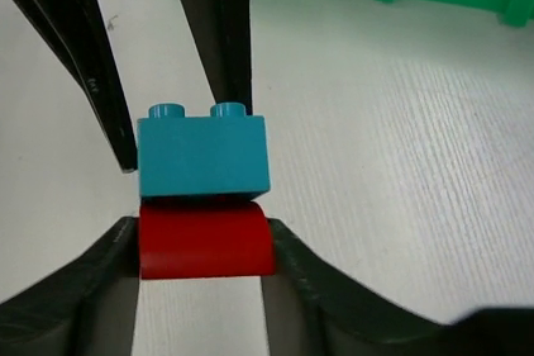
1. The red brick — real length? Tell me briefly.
Roughly 3.2 cm.
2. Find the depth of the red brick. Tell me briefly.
About 11.6 cm.
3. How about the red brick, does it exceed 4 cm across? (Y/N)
N.
